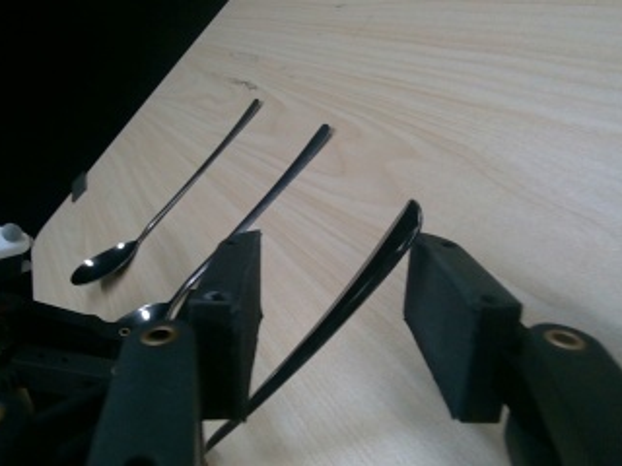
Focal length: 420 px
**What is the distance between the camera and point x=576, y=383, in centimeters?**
Roughly 5.7 centimeters from the viewpoint.

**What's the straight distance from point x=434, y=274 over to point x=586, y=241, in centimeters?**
It comes to 7.0 centimeters.

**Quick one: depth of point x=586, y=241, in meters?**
Roughly 0.129 meters from the viewpoint.

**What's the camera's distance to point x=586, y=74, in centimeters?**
15.7 centimeters from the camera.

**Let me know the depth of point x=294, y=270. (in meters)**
0.194 meters, roughly.

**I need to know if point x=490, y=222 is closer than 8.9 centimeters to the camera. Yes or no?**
no

